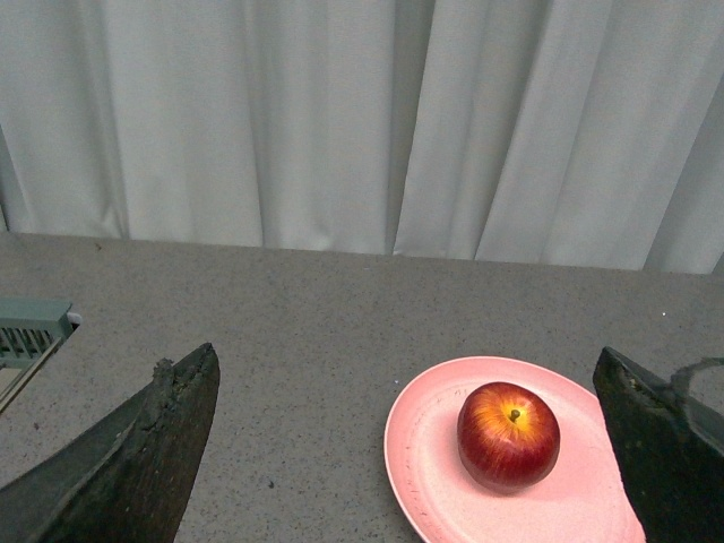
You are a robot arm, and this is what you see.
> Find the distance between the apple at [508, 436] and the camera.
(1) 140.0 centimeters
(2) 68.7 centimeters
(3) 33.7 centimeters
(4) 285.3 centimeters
3
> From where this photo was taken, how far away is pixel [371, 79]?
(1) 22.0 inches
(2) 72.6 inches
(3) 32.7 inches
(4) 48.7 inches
1
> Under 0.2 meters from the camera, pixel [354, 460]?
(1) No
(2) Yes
1
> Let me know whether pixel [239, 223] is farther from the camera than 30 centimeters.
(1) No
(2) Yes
2
